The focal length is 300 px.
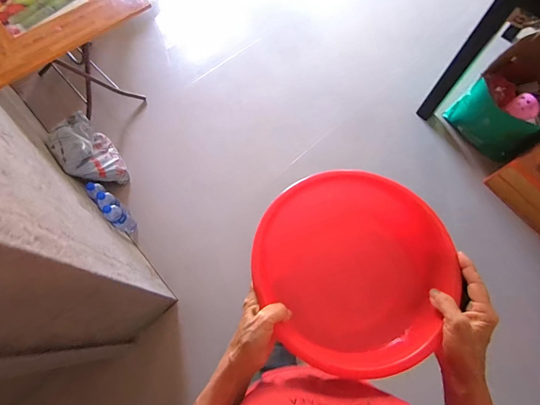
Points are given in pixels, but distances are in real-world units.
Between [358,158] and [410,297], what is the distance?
1392 mm

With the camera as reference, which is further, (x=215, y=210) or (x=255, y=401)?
(x=215, y=210)

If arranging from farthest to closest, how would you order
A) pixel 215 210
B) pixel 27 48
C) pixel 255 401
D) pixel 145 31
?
pixel 145 31 → pixel 215 210 → pixel 27 48 → pixel 255 401

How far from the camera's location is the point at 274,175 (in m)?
1.77

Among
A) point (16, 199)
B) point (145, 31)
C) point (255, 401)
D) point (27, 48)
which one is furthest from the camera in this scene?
point (145, 31)

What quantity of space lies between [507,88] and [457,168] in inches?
15.79

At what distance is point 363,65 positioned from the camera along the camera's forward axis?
1.68m

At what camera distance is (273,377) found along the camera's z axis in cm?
49.7

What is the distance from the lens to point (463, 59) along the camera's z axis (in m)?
1.31

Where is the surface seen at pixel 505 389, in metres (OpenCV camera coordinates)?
(1.164, 0.922, 1.515)

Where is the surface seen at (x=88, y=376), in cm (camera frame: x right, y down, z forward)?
(-61.4, 58.9, 102.7)

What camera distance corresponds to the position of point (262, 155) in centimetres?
175.2

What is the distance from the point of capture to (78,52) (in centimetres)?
150.6

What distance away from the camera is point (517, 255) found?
1459 millimetres

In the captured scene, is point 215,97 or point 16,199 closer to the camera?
point 16,199

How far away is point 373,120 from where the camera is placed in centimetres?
169.9

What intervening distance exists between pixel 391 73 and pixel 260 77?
0.71 m

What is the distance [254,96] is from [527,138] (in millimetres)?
1326

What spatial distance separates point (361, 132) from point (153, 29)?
5.307ft

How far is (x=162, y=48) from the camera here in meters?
1.99

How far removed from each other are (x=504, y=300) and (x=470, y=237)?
0.34 m

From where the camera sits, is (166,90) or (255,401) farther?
(166,90)

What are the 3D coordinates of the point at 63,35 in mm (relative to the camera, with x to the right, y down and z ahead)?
(-793, -641, 1164)
